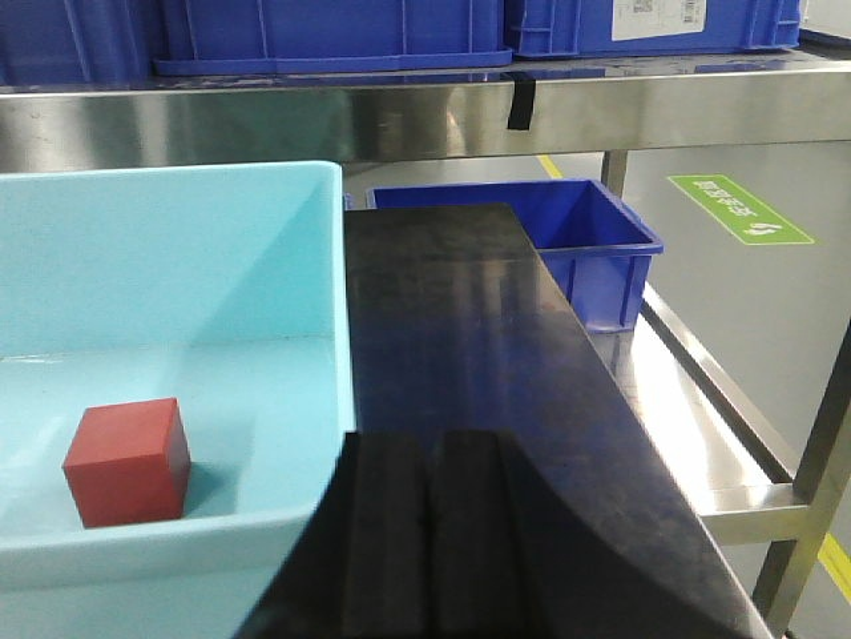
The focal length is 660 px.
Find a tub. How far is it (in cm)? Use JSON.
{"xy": [172, 212], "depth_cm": 33.1}
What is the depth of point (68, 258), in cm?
33.5
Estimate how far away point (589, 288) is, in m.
1.114
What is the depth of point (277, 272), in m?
0.353
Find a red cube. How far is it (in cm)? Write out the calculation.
Location: (128, 462)
Edge pixels: (64, 471), (189, 456)
Span in the image = sqrt((189 - 64)**2 + (471 - 456)**2) = 126 px
Physical span ~ 4.9 cm
Distance = focal length * physical span / span in the image = 660 * 4.9 / 126 = 25.7 cm
